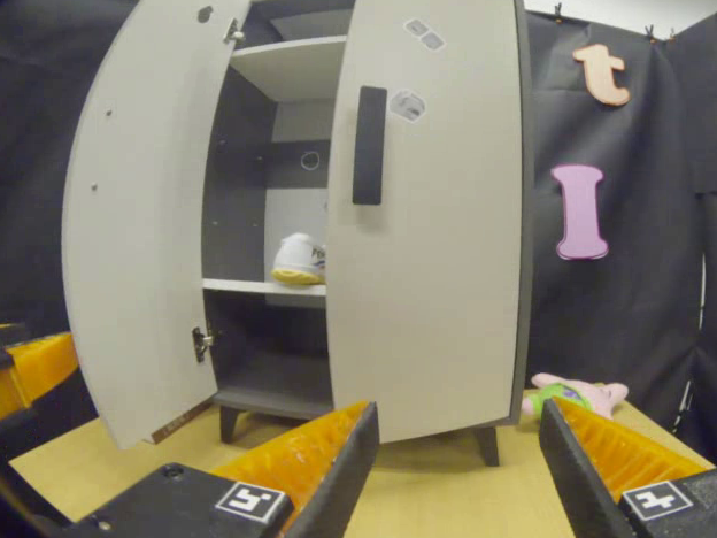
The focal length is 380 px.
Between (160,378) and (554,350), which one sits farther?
(554,350)

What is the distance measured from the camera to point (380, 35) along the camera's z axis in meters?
0.398

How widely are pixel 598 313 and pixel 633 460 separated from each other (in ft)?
3.236

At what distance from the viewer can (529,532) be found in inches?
12.21

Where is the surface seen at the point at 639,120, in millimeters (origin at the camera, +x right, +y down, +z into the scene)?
(804, -520, 773)

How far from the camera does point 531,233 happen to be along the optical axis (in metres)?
0.457

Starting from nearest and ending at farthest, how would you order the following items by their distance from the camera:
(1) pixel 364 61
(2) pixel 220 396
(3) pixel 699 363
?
(1) pixel 364 61, (2) pixel 220 396, (3) pixel 699 363

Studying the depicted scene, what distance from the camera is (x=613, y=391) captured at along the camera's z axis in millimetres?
639

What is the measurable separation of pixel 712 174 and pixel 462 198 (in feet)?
3.020

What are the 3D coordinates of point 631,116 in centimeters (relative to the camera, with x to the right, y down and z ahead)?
(77.5, -52.8, 77.8)

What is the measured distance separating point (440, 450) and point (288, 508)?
567mm

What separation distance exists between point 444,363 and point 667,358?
926 millimetres

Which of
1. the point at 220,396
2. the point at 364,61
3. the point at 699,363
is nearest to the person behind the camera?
the point at 364,61

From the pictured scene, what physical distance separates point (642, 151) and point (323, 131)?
908 millimetres

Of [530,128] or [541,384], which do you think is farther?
[541,384]

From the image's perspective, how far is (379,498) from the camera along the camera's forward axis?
42.8 cm

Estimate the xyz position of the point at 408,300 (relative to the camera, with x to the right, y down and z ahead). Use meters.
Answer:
(0.059, 0.043, 0.436)

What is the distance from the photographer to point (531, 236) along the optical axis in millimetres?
457

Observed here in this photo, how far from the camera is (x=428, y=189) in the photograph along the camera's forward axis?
431 mm

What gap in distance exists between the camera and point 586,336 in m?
0.878

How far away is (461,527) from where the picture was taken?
1.142 ft

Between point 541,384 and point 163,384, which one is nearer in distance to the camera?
point 163,384

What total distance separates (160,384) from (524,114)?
65.9 cm
